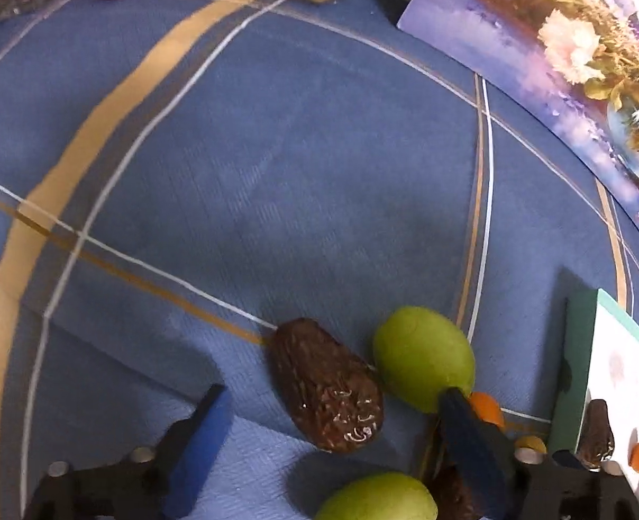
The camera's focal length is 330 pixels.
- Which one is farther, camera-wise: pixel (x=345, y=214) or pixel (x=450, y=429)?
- pixel (x=345, y=214)
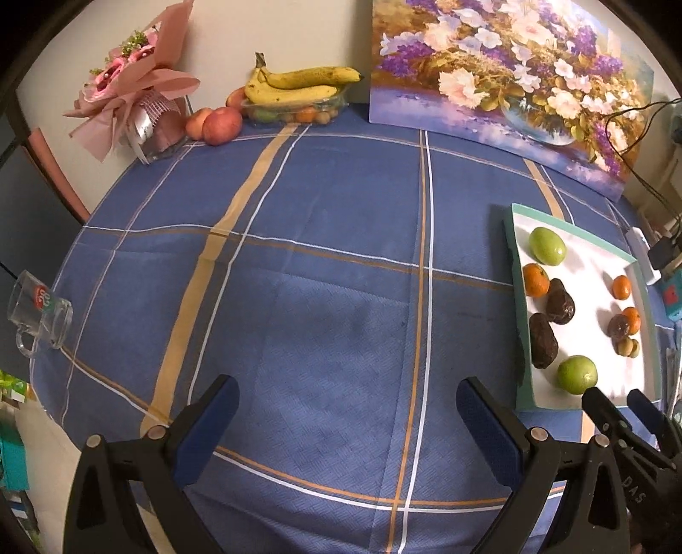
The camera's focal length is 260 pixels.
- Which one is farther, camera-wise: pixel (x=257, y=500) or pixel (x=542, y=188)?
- pixel (x=542, y=188)
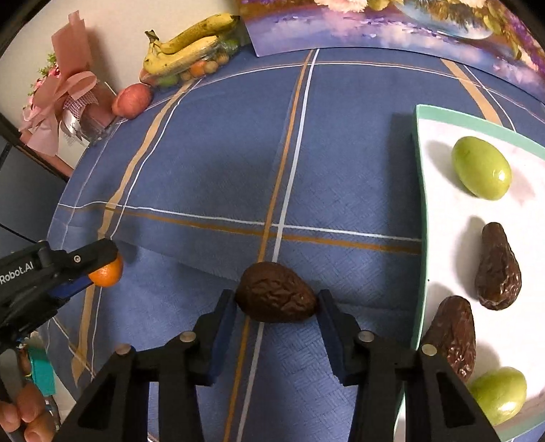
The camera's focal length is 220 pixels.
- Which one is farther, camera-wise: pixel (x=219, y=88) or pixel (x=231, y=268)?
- pixel (x=219, y=88)
